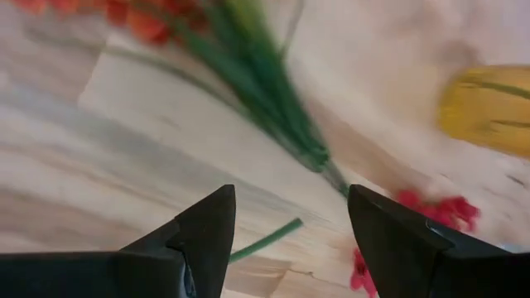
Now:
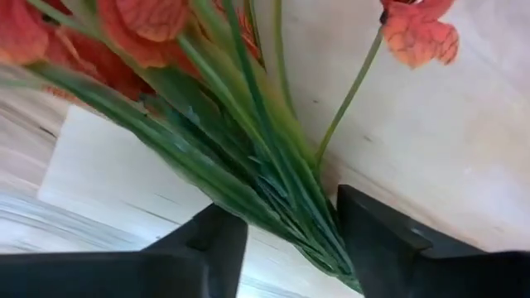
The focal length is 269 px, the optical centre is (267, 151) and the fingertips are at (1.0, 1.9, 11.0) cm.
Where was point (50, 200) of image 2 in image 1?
[87, 106]
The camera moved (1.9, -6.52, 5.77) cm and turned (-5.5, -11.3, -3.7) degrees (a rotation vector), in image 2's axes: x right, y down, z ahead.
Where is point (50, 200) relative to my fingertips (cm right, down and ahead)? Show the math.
In image 1: (87, 106)
Lens distortion: small
With the camera's turn undone = (87, 106) rotated by (5.5, 11.3, 3.7) degrees = (156, 76)
Disparity in y = 76 - 200 = -124 px
Pixels from centre = 76 - 151 = -75 px
Depth = (focal length * move down - pixels from centre * move ahead) / disparity = (269 * (-6.52) - (-75) * 5.77) / (-124) = (-1753.88 - (-432.75)) / (-124) = -1321.13 / (-124) = 10.7 cm
Right of the camera: about -8.8 cm
Down from the camera: about 2.0 cm
Offset = (right, down, depth) - fingertips = (-8.8, 2.0, 10.7) - (1.0, 1.9, 11.0) = (-9.8, 0.1, -0.3) cm
Would closing now pinch that exact spot? no
